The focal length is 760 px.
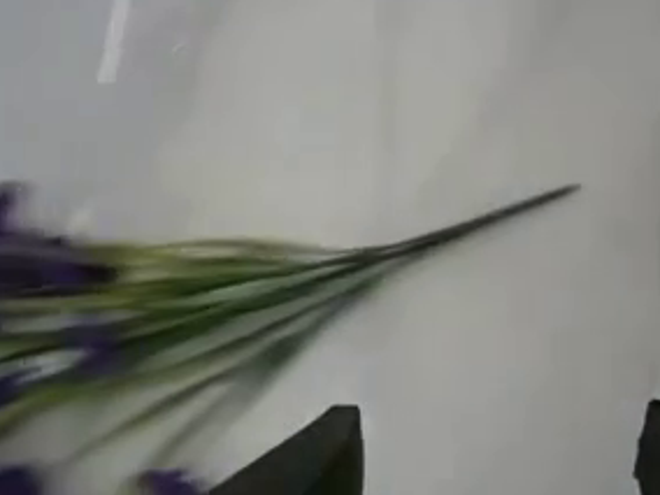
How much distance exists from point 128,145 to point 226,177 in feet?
0.153

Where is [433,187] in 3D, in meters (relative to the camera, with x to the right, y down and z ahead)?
(0.056, -0.032, 0.402)

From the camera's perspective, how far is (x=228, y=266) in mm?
352

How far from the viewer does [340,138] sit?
40.2 cm

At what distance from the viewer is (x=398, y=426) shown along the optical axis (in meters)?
0.349

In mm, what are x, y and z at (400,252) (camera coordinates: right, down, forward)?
(37, 3, 380)

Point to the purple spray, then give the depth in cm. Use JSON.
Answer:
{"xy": [61, 347], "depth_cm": 32.3}

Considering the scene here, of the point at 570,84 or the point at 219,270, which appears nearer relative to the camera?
the point at 219,270

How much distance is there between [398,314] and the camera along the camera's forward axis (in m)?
0.370

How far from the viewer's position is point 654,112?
1.502ft

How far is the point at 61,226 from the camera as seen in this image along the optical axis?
0.354 meters

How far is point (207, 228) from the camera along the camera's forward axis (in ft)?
1.204

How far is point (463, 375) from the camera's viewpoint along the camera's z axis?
0.366 m

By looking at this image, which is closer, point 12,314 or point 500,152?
point 12,314

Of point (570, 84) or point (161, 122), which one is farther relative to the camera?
point (570, 84)

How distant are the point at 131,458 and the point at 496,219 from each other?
217 millimetres

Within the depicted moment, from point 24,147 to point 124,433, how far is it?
139mm

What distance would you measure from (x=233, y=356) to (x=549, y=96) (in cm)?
24.4
